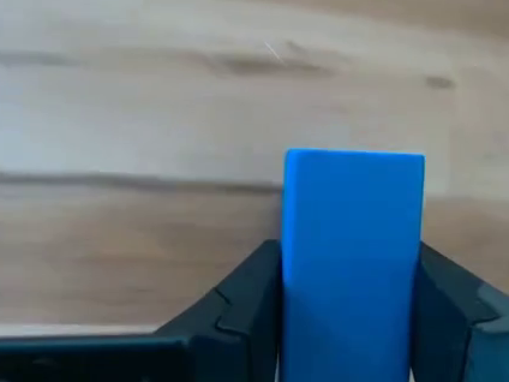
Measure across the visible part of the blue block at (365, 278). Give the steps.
Actual span ~ 2.8 cm
Edge pixels: (282, 275), (411, 281)
Span in pixels = sqrt((411 - 282)**2 + (281 - 275)**2) = 129 px
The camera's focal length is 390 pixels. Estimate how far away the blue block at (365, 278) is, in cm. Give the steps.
Depth = focal length * actual span / span in pixels = 390 * 2.8 / 129 = 8.5 cm
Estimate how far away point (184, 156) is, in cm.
11.7
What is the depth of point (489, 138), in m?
0.134
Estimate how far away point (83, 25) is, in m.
0.111
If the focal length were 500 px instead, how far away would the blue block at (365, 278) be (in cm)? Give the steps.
Depth = focal length * actual span / span in pixels = 500 * 2.8 / 129 = 10.9 cm
